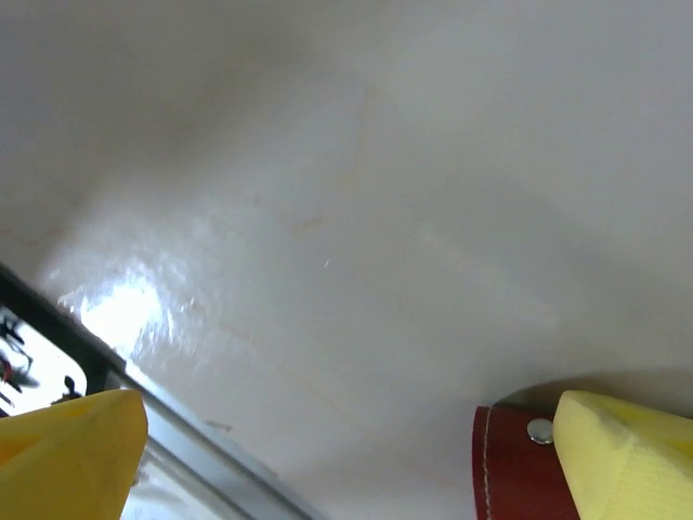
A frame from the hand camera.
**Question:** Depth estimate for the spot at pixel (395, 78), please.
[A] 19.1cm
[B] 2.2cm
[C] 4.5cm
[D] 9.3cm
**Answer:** [D] 9.3cm

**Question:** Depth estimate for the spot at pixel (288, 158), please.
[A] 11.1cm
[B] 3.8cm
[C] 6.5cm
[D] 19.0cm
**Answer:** [A] 11.1cm

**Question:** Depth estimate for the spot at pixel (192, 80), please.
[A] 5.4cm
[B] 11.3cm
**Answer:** [B] 11.3cm

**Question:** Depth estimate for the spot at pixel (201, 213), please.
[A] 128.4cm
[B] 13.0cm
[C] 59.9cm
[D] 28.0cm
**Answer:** [B] 13.0cm

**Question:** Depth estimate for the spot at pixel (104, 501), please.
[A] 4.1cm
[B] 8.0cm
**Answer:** [B] 8.0cm

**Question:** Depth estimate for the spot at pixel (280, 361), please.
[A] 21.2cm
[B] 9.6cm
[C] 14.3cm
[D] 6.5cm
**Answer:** [C] 14.3cm

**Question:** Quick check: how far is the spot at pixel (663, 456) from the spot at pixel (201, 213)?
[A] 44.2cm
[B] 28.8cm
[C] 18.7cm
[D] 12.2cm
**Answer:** [D] 12.2cm

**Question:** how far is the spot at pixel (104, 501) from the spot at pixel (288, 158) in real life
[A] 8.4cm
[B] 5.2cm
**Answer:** [A] 8.4cm

